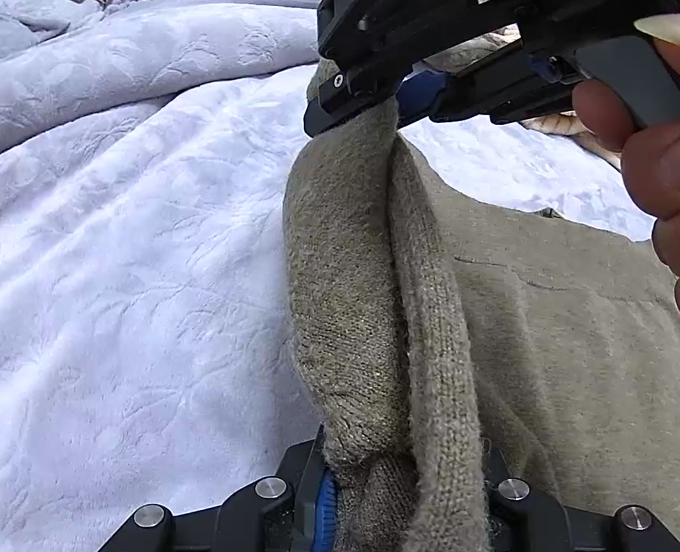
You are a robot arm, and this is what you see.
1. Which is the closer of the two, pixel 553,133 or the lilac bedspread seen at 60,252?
lilac bedspread seen at 60,252
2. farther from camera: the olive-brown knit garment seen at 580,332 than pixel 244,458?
yes
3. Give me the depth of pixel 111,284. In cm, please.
20
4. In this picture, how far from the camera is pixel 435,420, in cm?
8
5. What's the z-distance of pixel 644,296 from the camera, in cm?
27
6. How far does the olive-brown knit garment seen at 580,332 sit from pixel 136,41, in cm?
46
